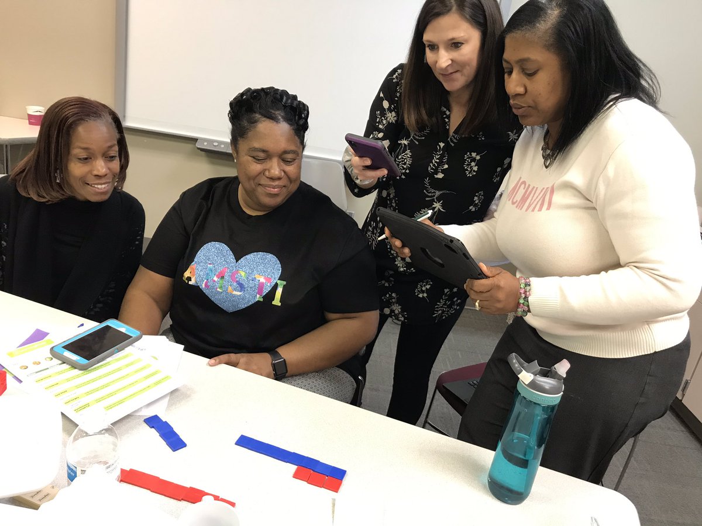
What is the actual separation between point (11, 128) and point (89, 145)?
6.34 ft

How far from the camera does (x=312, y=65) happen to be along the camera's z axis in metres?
3.00

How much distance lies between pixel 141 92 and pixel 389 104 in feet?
6.92

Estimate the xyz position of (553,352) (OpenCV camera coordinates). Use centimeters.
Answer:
(44, 20, 119)

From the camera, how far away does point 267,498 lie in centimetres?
89

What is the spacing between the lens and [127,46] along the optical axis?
314cm

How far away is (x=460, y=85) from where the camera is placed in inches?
58.0

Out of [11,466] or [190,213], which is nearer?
[11,466]

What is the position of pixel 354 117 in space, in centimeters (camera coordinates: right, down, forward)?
(2, -82, 306)

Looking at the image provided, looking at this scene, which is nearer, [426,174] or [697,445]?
[426,174]

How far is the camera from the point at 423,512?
90 centimetres

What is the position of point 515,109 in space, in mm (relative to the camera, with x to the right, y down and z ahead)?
(355, -332, 1179)

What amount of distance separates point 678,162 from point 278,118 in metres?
0.95

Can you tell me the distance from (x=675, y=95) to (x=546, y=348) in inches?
97.0

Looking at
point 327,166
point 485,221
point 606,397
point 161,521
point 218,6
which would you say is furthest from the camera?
point 218,6

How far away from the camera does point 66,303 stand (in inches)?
65.9

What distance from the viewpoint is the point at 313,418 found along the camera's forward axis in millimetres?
1080

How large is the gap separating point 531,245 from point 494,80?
0.43 metres

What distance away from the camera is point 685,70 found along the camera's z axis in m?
2.91

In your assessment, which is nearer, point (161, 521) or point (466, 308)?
point (161, 521)

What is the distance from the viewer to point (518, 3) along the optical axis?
2.92 metres

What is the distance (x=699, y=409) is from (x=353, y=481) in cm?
231

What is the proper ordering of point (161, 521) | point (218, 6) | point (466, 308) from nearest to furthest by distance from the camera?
point (161, 521) → point (218, 6) → point (466, 308)
